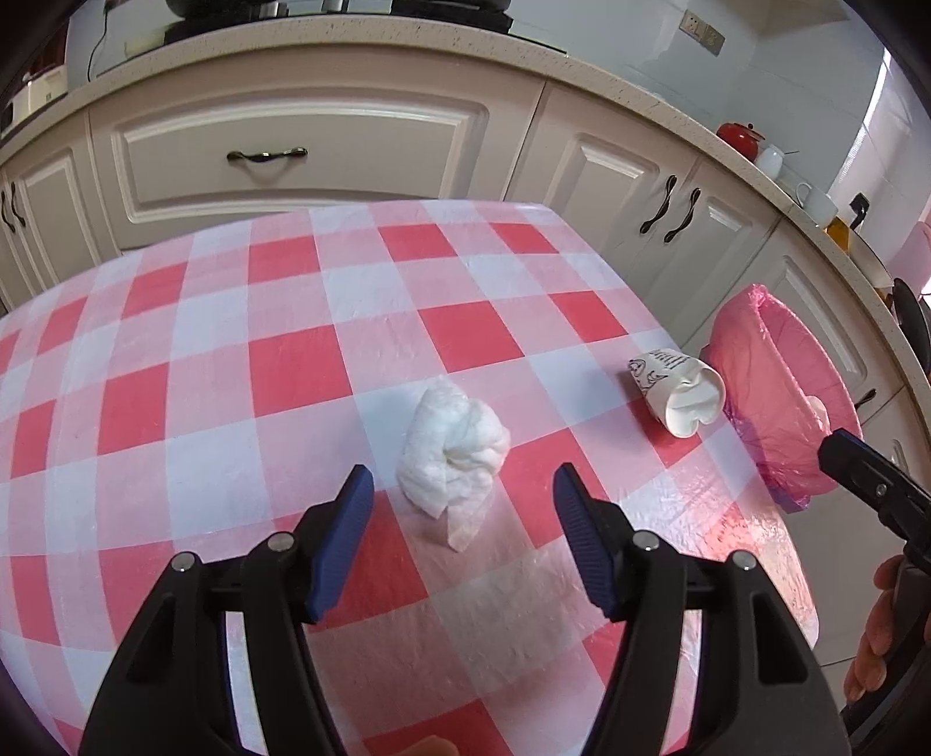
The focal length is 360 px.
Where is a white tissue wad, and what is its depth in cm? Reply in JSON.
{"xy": [457, 445], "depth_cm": 14.7}
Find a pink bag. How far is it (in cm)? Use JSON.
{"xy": [771, 363], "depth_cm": 22.4}
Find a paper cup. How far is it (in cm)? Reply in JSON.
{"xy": [683, 392], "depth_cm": 19.5}
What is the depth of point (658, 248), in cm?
59.0
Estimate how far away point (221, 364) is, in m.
0.180
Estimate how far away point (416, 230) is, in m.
0.301
